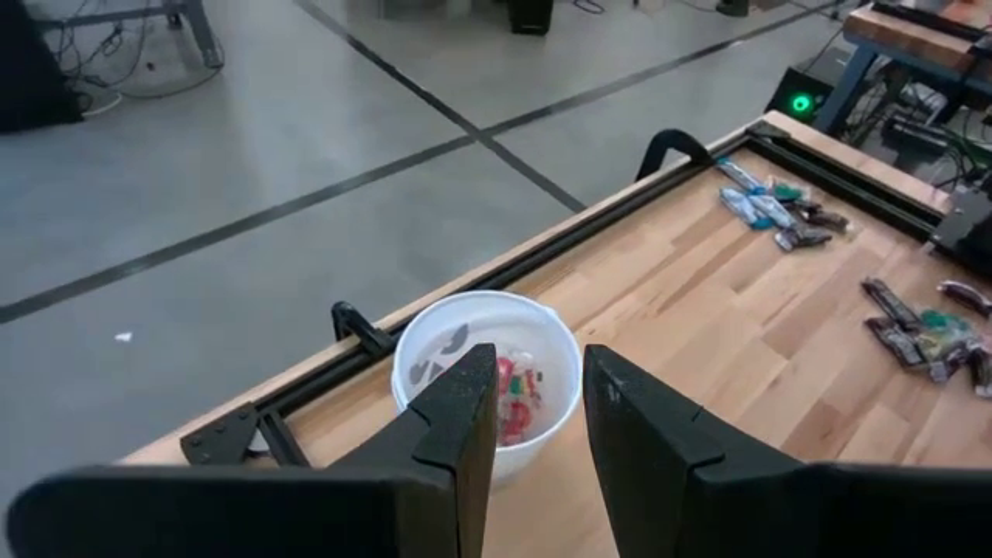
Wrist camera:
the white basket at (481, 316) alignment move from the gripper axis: left: 2.7 centimetres, down: 12.9 centimetres
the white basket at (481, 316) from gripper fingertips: 34.6 centimetres
